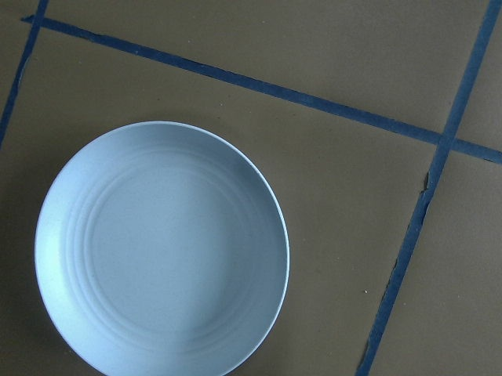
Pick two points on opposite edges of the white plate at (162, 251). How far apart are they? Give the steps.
Physical size ≈ 22.0 cm
Opposite edges: (35, 248), (288, 248)
Apparent size = 288 − 35 = 253 px
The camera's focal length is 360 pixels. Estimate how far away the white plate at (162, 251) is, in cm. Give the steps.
Distance from the camera = focal length × physical size / apparent size = 360 × 22.0 / 253 = 31.3 cm
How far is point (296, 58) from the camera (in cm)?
31.9
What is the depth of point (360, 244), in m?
0.31
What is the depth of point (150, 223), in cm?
32.6
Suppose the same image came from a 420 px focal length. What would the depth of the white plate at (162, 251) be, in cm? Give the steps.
Distance from the camera = focal length × physical size / apparent size = 420 × 22.0 / 253 = 36.5 cm
